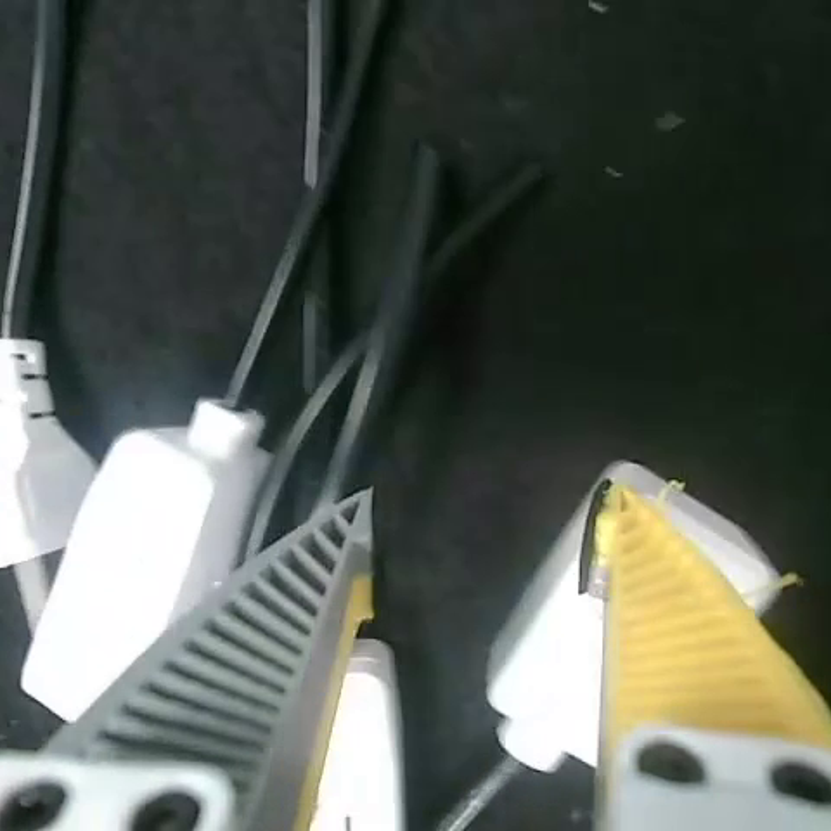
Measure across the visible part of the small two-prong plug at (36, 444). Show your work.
Physical size ≈ 3.8 cm
Edges: (32, 558), (41, 344)
Size in pixels = sqrt((41 - 32)^2 + (558 - 344)^2) = 214 px
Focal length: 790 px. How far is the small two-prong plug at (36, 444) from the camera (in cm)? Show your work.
Depth = focal length * physical size / size in pixels = 790 * 3.8 / 214 = 14.0 cm
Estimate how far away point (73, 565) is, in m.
0.125
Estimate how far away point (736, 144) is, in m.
0.132
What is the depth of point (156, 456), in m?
0.121
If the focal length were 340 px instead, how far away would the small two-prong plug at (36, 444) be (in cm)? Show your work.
Depth = focal length * physical size / size in pixels = 340 * 3.8 / 214 = 6.0 cm
